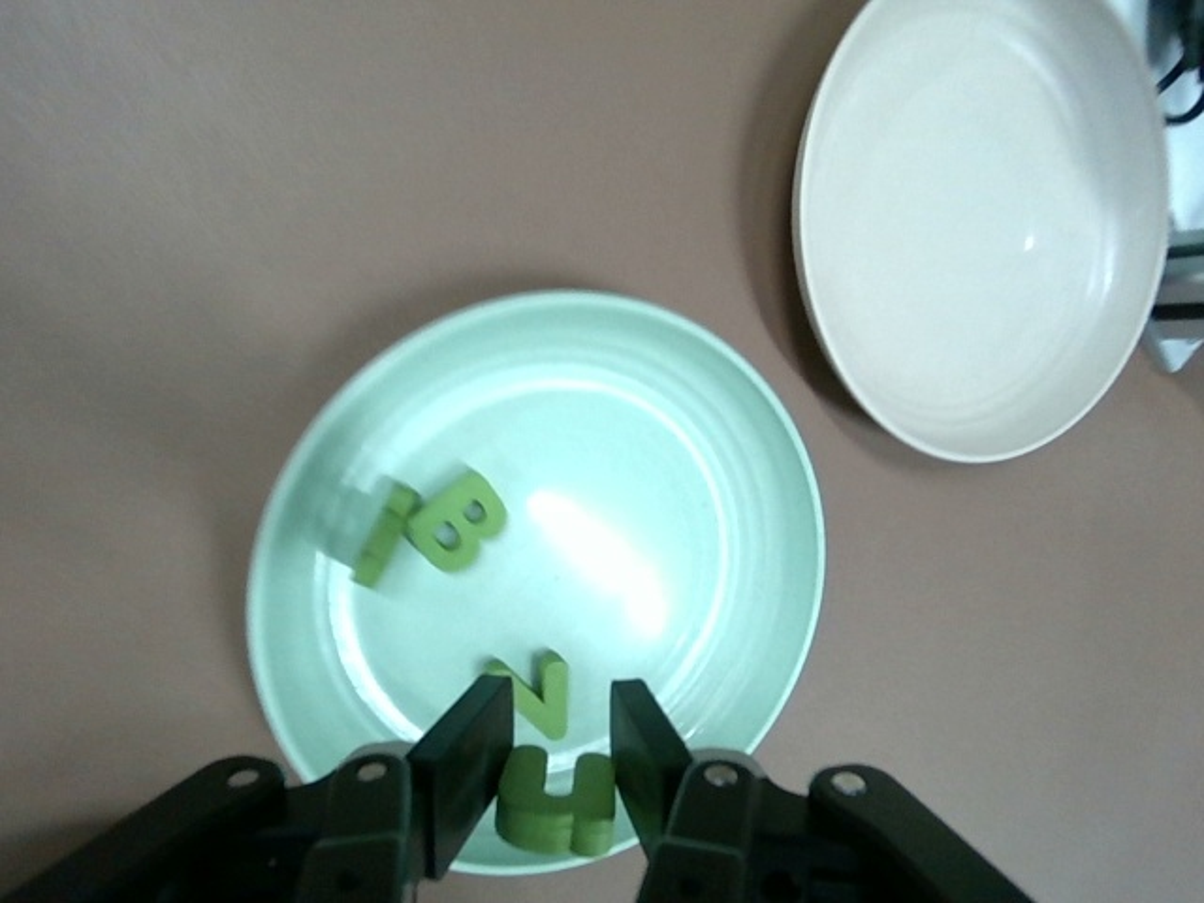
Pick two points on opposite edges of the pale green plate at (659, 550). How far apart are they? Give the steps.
Physical span ~ 19.7 cm
Edge pixels: (256, 541), (823, 541)
Apparent span = 823 - 256 = 567 px
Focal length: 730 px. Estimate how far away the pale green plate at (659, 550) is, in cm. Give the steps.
Depth = focal length * physical span / apparent span = 730 * 19.7 / 567 = 25.4 cm
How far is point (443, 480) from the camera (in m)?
0.246
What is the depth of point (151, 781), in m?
0.232
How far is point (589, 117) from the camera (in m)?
0.252
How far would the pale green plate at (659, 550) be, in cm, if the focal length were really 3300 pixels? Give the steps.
Depth = focal length * physical span / apparent span = 3300 * 19.7 / 567 = 114.7 cm
